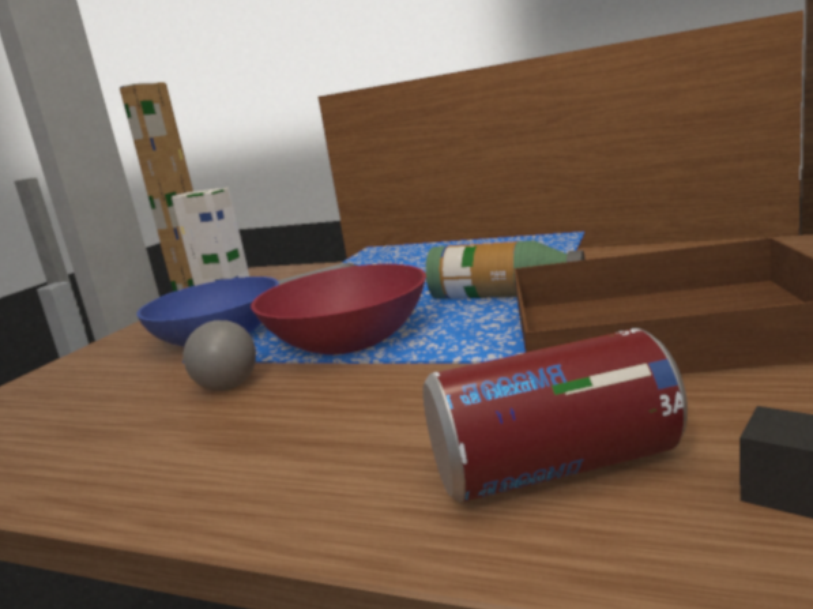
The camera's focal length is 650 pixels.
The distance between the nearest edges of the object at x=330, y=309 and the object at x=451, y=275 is 26 mm.
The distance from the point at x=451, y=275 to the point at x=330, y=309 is 124 mm.
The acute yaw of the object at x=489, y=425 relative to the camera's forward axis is 82°.
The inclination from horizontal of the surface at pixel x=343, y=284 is 62°.
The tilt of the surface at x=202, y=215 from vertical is 0°.
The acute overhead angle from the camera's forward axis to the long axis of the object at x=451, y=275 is 65°.
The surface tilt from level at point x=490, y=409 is 48°.
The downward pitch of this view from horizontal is 17°.
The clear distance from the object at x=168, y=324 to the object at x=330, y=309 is 11 mm.
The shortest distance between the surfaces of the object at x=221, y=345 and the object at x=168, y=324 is 48 mm.
